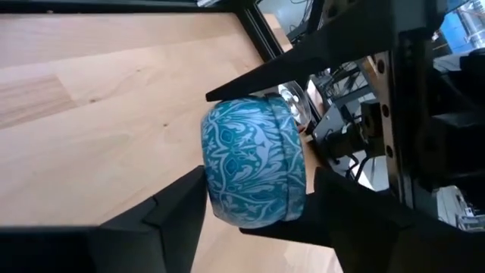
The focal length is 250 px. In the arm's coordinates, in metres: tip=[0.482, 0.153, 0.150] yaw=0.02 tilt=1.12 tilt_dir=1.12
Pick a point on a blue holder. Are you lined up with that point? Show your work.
Blue holder: pixel (254, 167)
Going straight down, the gripper lands at: (265, 177)
Offset right in the image ≈ -0.015 m
Offset up in the image ≈ -0.003 m
Image right, in the arm's axes = (cos(yaw), sin(yaw)) = (cos(0.02), sin(0.02)) = (1.000, 0.020)
Image up, in the arm's axes = (-sin(yaw), cos(yaw)) = (-0.020, 1.000)
Move = offset right × image right + offset up × image up = -0.015 × (1.000, 0.020) + (-0.003) × (-0.020, 1.000) = (-0.015, -0.003) m
Target = tip + move = (0.482, 0.153) + (-0.015, -0.003) = (0.467, 0.150) m
Length of the move = √((-0.015)² + (-0.003)²) = 0.015 m
Lined up (within 0.02 m)? 0.015 < 0.02, so yes
